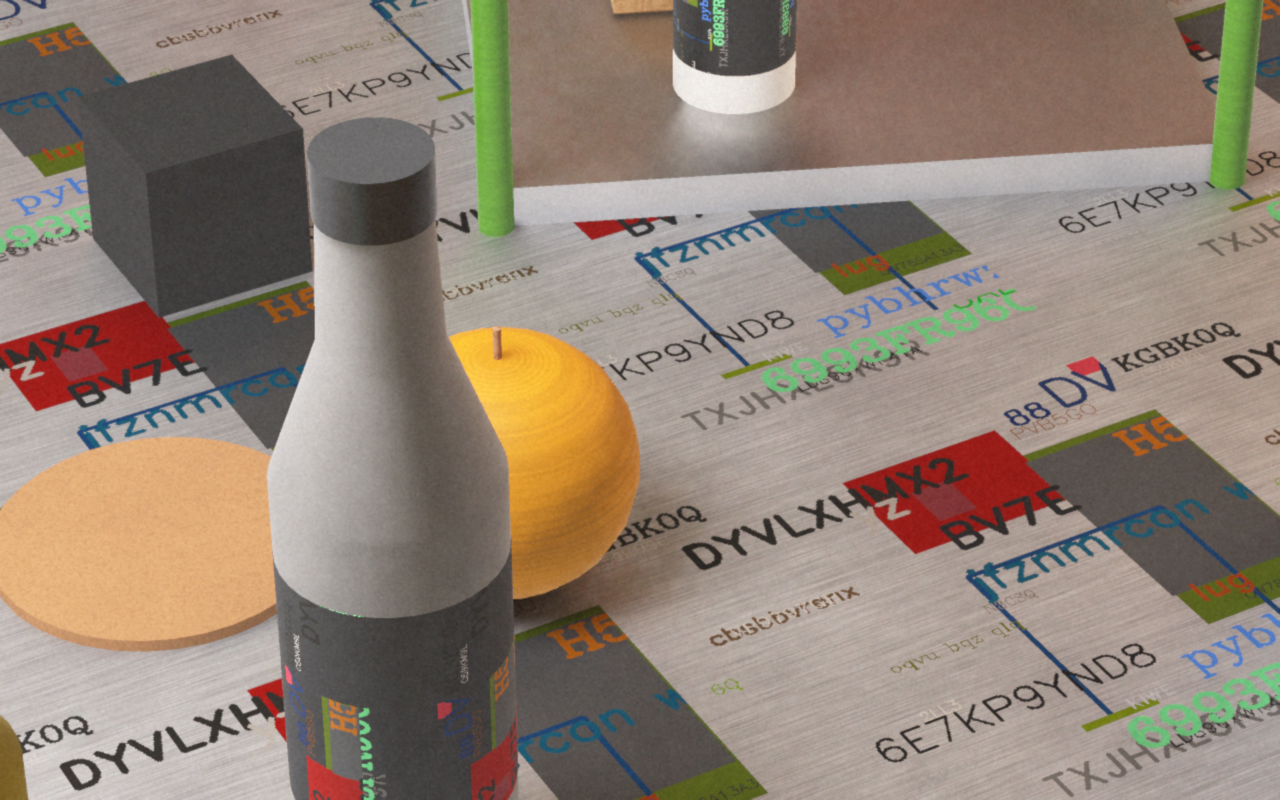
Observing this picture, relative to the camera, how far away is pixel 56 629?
1113 millimetres

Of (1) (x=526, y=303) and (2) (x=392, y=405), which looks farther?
(1) (x=526, y=303)

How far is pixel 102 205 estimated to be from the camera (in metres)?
1.271

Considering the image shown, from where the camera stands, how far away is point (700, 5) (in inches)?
51.44

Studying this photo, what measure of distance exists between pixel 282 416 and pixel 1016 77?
308 mm

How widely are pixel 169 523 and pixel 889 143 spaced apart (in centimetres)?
30.4

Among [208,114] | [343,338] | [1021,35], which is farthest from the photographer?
[1021,35]

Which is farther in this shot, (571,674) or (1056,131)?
(1056,131)

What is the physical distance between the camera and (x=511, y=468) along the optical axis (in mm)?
1080

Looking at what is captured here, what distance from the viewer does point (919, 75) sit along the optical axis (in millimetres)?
1348

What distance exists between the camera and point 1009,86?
52.82 inches

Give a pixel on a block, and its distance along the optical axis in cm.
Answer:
[196,184], 123.2 cm

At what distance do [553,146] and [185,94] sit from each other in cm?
13.1

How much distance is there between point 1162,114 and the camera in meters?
1.325

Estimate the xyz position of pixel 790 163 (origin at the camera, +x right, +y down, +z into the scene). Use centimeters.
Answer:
(5.1, -8.1, 130.0)

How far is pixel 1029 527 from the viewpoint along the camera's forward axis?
1156mm

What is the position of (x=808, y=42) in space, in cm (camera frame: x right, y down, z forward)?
(6.0, -12.8, 136.8)

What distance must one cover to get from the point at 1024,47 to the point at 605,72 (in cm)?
15.1
